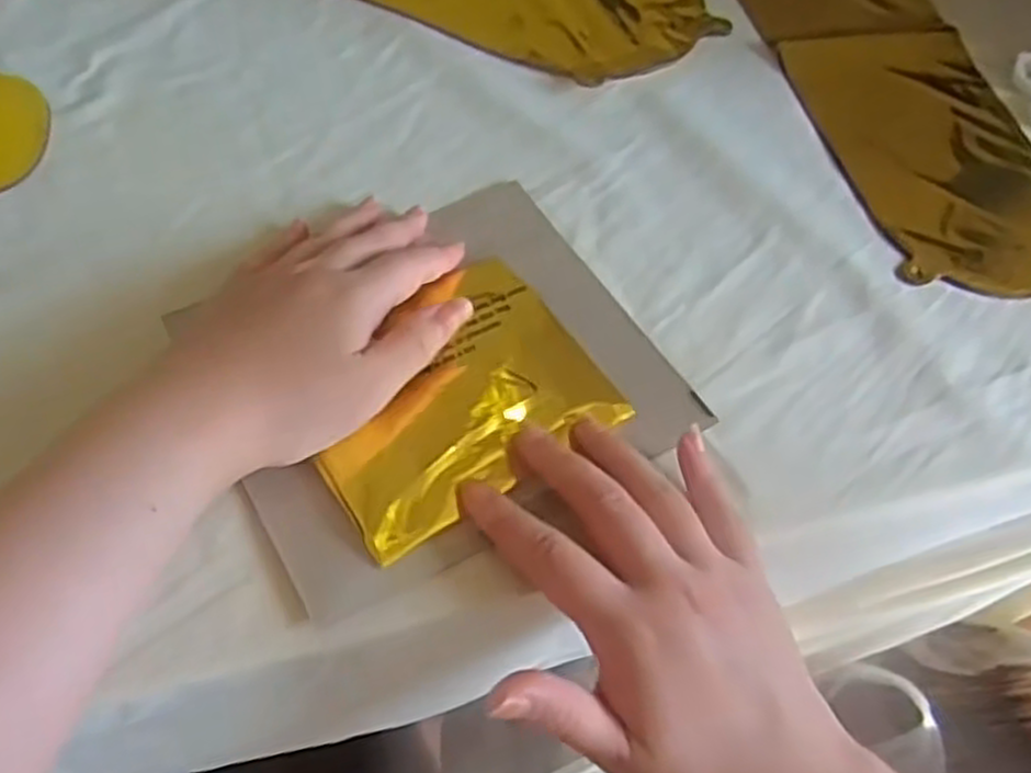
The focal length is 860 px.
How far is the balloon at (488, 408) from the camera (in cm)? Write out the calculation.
Opposite edges: (323, 479), (568, 331)
Actual size ≈ 12.4 cm
Size in pixels = √((568 - 323)² + (479 - 331)²) = 286 px
Depth = focal length × actual size / size in pixels = 860 × 12.4 / 286 = 37.3 cm
